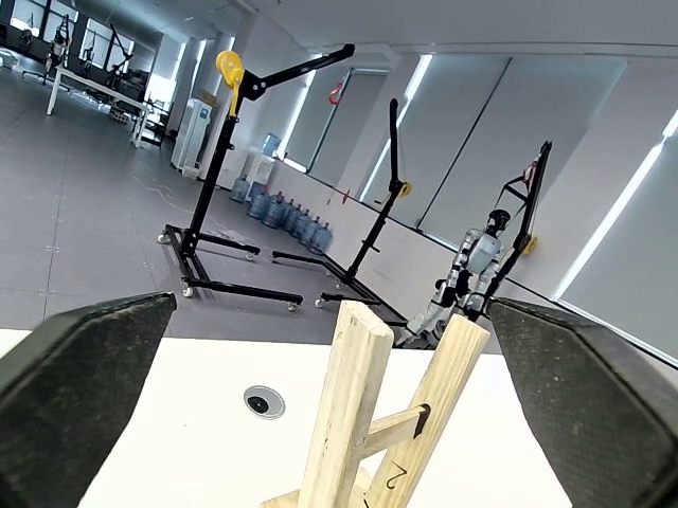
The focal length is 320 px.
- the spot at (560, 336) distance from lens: 2.8 inches.
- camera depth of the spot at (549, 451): 2.8 inches.
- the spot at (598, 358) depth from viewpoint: 2.4 inches.
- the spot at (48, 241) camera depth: 71.1 inches.
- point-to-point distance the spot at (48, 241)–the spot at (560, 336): 95.5 inches.
